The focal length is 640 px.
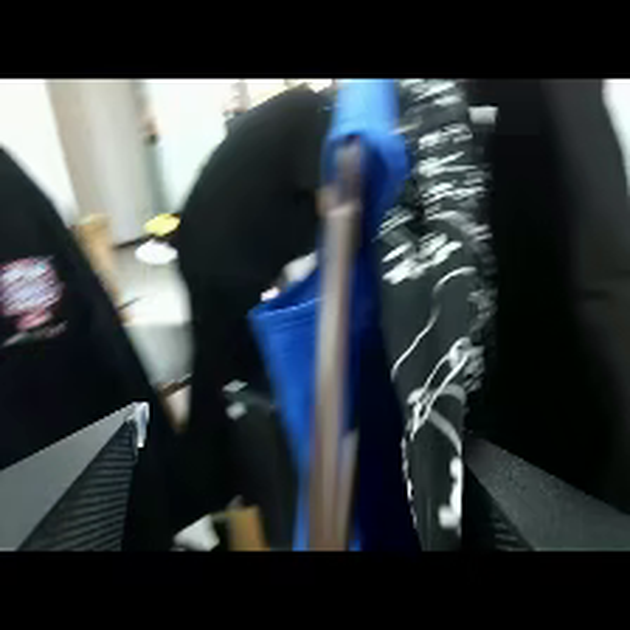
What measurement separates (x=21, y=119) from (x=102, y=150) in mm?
579

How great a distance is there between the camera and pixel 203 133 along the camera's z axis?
4.438 m

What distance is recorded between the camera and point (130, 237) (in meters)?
4.969

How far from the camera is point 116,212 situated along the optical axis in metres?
4.913

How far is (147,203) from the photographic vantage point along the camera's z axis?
16.227ft

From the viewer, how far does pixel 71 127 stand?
4703mm

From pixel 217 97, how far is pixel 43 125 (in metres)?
1.306

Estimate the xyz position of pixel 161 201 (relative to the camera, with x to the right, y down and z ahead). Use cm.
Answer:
(-85.7, -113.8, 494.5)

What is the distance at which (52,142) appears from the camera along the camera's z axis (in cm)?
463.6

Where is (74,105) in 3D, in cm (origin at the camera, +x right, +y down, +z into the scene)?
(-144.0, -176.7, 468.0)

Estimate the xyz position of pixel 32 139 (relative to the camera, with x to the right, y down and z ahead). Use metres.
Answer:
(-1.703, -1.486, 4.567)

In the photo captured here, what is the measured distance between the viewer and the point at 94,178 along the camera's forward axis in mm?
4821

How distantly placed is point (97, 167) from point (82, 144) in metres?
0.182

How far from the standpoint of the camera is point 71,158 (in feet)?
15.569

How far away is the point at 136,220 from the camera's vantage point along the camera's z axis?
4.959 m
